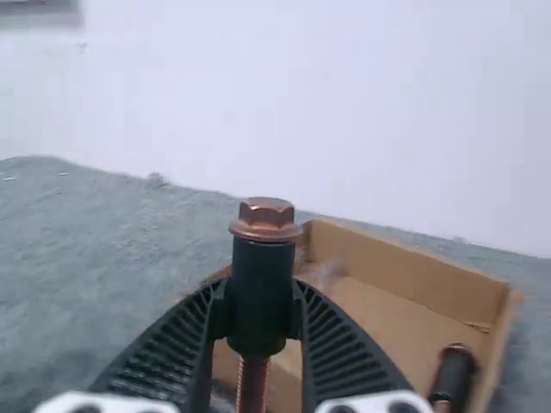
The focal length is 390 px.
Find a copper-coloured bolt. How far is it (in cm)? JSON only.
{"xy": [267, 218], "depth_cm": 11.2}
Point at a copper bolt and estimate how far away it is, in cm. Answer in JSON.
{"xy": [253, 369], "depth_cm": 12.6}
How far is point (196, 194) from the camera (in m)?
0.57
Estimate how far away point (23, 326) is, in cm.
28.4
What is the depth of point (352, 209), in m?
0.53
